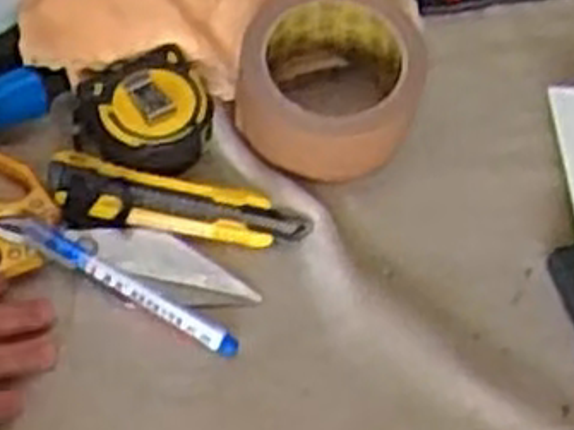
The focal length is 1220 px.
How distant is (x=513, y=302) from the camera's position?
0.67 metres

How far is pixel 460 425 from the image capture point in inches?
24.43

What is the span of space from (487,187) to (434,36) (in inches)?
4.47

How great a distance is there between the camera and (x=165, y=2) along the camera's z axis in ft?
2.44

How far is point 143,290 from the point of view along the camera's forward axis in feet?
2.11

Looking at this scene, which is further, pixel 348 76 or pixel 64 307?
pixel 348 76

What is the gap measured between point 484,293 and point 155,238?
0.18 meters

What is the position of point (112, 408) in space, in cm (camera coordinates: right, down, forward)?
(-8.9, 9.9, 61.6)

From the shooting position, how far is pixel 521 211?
2.291 ft

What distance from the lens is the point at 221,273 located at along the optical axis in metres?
0.67

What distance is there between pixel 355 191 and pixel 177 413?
0.17 metres

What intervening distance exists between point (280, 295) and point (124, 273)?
3.34 inches

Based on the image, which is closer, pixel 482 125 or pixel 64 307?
pixel 64 307

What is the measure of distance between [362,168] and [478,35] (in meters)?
0.13

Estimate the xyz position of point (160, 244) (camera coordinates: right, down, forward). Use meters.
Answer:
(-0.070, 0.016, 0.667)

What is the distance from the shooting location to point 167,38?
721mm

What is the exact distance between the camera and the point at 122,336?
642mm

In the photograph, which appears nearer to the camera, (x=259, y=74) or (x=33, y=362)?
(x=33, y=362)

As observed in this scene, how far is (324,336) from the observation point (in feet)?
2.11

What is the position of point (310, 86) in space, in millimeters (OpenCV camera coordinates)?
(13, -77, 750)

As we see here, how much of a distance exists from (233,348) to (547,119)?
23.5 centimetres
